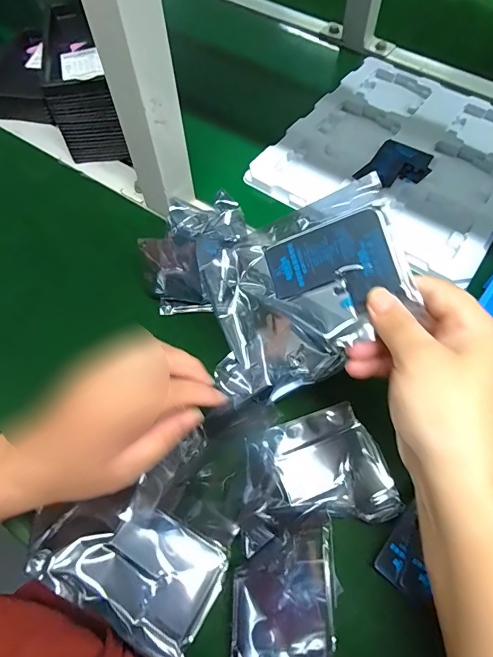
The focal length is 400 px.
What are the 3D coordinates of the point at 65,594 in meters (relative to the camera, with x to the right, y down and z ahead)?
(-0.116, 0.172, 0.266)

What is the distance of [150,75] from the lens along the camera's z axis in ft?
1.060

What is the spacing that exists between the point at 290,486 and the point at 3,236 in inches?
15.23

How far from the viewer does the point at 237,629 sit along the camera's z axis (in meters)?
0.259

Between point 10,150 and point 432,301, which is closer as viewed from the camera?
point 432,301

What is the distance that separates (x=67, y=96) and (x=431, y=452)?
47.6cm

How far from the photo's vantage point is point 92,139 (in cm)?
47.5

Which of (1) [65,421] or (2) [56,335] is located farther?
(2) [56,335]

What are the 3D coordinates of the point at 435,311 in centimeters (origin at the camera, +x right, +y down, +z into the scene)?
(10.4, -0.9, 21.3)

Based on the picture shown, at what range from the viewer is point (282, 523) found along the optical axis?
0.288 meters

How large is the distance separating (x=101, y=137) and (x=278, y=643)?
51.0cm

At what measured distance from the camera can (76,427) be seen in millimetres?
229

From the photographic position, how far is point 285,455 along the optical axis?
0.312 meters

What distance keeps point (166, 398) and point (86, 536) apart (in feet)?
0.442

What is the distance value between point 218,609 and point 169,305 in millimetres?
248

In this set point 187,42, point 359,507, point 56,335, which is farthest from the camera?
point 187,42

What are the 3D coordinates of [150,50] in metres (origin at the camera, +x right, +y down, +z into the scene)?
(-0.072, -0.211, 0.311)

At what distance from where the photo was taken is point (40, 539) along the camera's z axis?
29.1 cm

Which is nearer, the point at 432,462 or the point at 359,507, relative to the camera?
the point at 432,462

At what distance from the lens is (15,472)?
238mm

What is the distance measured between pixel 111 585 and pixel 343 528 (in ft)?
0.547

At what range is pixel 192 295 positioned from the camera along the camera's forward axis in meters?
0.385

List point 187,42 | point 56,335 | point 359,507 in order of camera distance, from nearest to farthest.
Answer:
1. point 359,507
2. point 56,335
3. point 187,42
